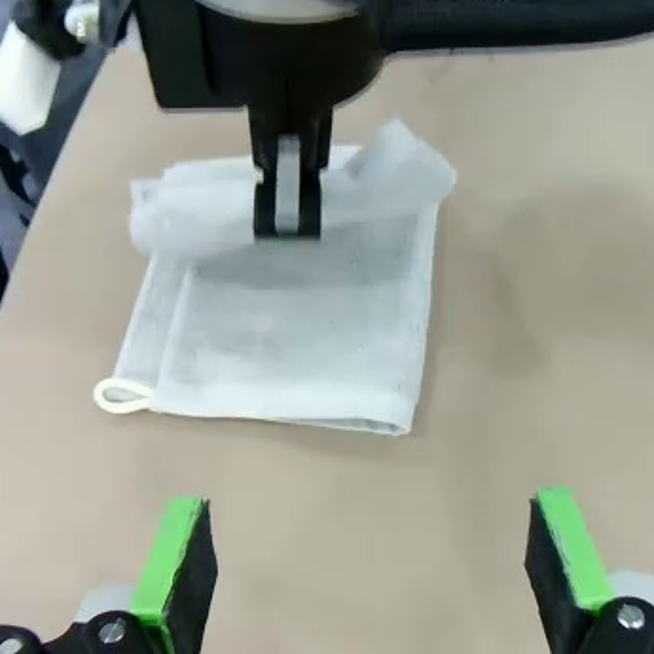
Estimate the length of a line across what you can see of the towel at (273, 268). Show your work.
Actual size ≈ 18.8 cm
Edges: (151, 259), (431, 280)
Size in the image = √((431 − 151)² + (280 − 259)²) = 281 px
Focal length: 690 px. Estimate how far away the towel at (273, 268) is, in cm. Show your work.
Depth = focal length × actual size ÷ size in the image = 690 × 18.8 ÷ 281 = 46.2 cm
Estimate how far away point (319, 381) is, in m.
0.405
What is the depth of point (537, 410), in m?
0.392
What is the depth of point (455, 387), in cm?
40.1
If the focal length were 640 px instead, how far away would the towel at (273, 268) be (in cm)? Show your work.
Depth = focal length × actual size ÷ size in the image = 640 × 18.8 ÷ 281 = 42.8 cm
